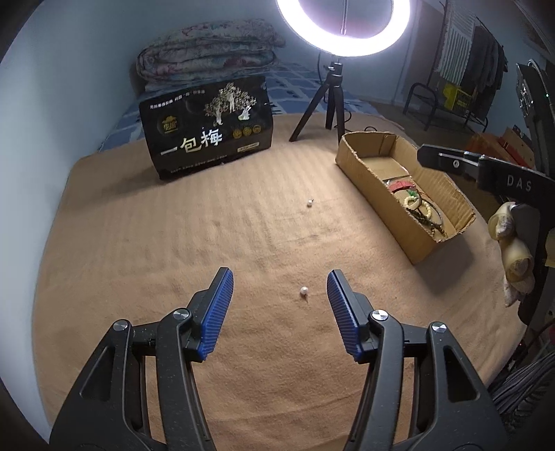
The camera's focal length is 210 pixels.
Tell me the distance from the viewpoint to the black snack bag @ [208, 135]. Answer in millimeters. Approx. 344 mm.
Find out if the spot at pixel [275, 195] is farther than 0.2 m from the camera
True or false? True.
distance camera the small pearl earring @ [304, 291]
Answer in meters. Approx. 0.243 m.
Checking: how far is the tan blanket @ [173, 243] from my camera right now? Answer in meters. Approx. 0.276 m.
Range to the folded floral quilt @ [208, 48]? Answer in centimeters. Approx. 74.6 cm.
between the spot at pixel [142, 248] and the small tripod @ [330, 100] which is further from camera The small tripod @ [330, 100].
